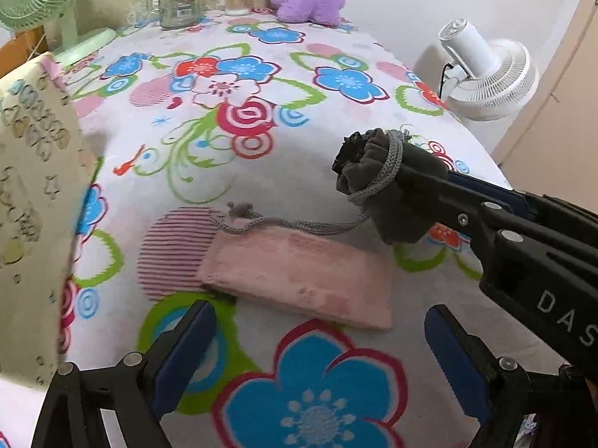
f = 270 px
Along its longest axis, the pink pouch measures 93 mm.
